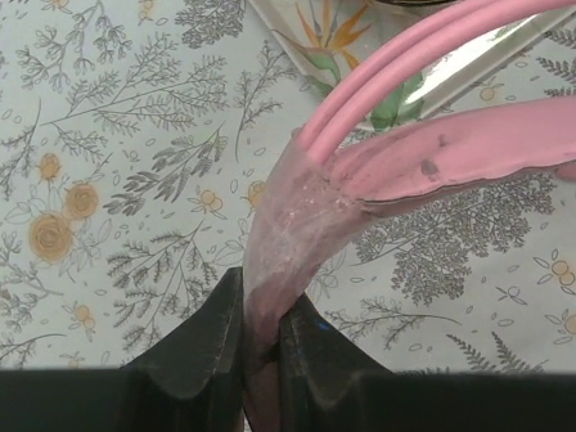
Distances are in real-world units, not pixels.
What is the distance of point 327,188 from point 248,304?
3.0 cm

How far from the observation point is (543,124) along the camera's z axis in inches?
4.15

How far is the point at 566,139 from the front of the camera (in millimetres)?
103

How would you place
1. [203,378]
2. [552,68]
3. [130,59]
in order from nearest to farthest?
[203,378] → [552,68] → [130,59]

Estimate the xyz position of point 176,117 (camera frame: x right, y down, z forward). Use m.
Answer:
(-0.082, -0.073, 0.370)

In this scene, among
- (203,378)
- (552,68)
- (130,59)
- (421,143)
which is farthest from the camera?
(130,59)

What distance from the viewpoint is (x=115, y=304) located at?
384mm

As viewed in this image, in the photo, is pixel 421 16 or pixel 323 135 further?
pixel 421 16

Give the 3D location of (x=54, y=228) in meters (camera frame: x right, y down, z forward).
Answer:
(-0.186, 0.010, 0.392)

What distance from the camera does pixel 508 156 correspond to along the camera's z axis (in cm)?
10.3

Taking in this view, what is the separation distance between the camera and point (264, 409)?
0.356ft

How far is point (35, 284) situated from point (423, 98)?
0.327 metres

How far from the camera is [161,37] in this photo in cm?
37.1

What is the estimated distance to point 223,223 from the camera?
0.366 meters

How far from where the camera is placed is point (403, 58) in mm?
116

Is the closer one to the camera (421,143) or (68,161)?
(421,143)

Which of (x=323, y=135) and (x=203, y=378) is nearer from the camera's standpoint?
(x=203, y=378)

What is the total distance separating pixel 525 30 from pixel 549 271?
0.154 metres

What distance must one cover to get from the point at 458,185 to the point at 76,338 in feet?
1.204

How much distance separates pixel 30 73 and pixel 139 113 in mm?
102

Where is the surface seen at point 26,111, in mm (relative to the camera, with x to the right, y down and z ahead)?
(-210, -84, 395)

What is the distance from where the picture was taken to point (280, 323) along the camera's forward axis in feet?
0.350

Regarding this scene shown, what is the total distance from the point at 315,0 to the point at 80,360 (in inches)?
12.70
